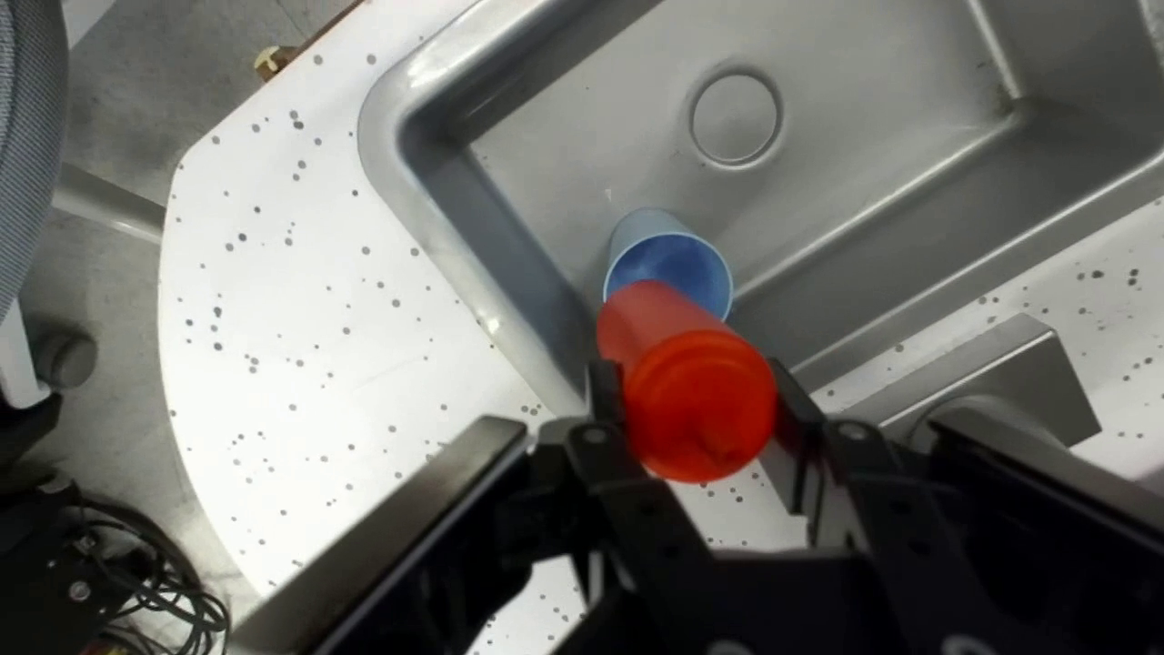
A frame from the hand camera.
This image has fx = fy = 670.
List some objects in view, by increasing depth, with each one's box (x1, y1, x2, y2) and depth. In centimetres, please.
- blue cup: [603, 208, 733, 320], 24.4 cm
- metal sink: [358, 0, 1164, 411], 29.5 cm

